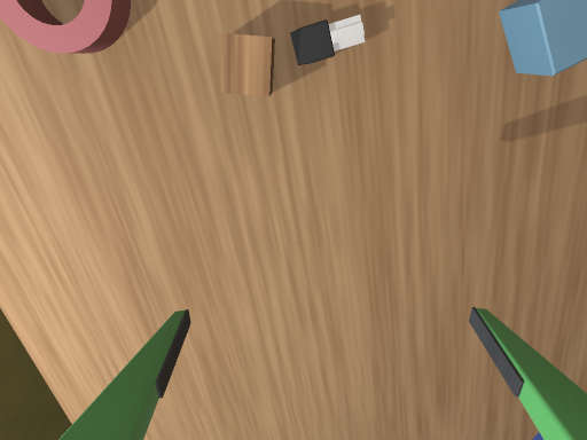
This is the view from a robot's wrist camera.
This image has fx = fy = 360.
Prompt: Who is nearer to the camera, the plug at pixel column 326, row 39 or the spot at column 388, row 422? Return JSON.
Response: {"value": "plug at pixel column 326, row 39"}

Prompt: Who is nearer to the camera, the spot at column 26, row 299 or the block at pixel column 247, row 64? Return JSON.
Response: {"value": "block at pixel column 247, row 64"}

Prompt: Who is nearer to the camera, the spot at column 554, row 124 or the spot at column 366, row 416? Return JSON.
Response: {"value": "spot at column 554, row 124"}

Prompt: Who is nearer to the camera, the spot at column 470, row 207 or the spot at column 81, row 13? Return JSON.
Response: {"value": "spot at column 81, row 13"}

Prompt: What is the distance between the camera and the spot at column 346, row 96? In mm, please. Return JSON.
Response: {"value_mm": 187}

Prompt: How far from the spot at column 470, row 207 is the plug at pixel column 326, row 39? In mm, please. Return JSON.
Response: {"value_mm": 124}

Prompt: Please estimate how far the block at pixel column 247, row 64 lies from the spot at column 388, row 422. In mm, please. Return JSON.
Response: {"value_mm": 278}

